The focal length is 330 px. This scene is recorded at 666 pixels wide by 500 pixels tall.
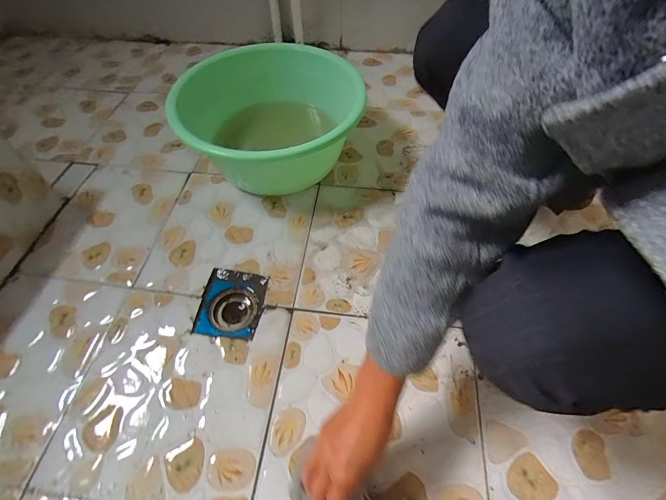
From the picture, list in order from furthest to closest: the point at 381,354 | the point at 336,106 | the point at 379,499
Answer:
the point at 336,106 → the point at 379,499 → the point at 381,354

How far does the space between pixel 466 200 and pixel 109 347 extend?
1.935 ft

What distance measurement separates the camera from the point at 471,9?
0.40 metres

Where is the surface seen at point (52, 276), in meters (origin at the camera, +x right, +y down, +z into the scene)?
(-0.531, 0.051, 0.618)

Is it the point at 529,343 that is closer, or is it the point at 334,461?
the point at 529,343

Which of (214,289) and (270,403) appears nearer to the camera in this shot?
(270,403)

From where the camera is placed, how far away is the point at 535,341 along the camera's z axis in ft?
0.71

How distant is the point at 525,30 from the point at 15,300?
82.1 centimetres

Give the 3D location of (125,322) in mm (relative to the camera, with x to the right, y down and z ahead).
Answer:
(-367, 129, 579)

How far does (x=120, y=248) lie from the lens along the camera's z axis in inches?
26.01

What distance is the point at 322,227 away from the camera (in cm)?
67.7

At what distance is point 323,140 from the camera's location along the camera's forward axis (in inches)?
22.66

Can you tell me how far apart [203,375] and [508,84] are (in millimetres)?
539

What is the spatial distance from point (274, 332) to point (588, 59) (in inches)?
20.16

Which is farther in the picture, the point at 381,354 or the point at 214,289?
the point at 214,289

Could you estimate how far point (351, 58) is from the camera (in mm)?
1043

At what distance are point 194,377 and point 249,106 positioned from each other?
611mm

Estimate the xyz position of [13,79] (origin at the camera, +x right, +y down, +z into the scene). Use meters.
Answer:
(-0.981, -0.524, 1.004)

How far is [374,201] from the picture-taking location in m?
0.72

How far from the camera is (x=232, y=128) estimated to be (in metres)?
0.81

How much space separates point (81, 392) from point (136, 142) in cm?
63.5

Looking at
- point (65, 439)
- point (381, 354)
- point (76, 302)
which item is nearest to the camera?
point (381, 354)

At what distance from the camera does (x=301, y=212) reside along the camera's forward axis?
0.70m
